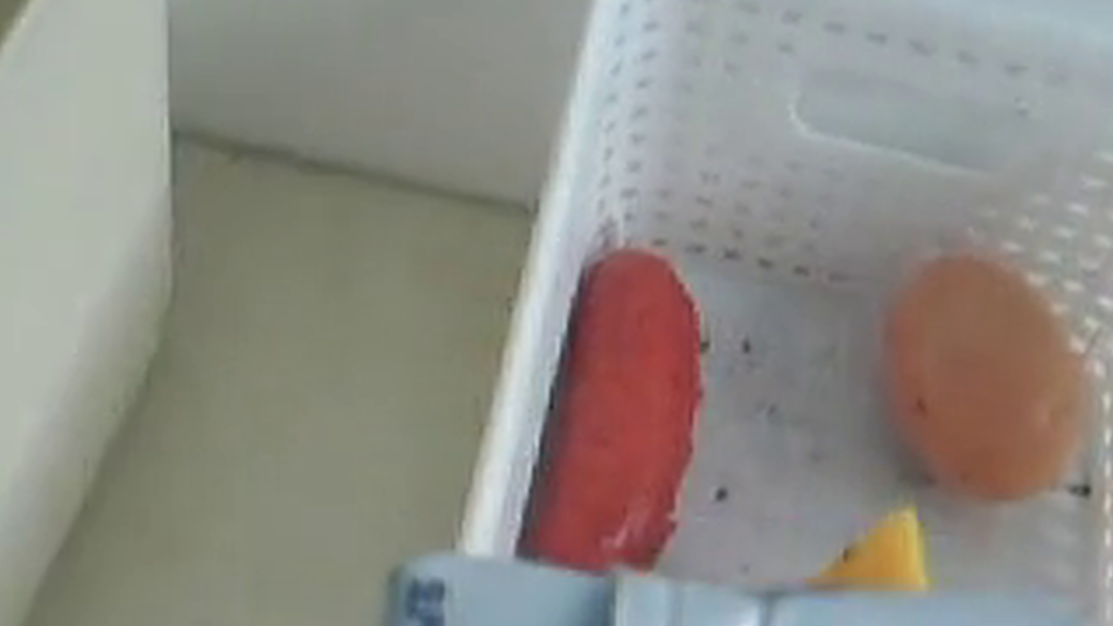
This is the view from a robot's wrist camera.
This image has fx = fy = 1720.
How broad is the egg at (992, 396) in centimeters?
4.2 centimetres
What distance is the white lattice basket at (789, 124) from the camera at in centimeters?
37.4 centimetres
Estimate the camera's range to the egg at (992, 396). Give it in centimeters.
37.2 centimetres
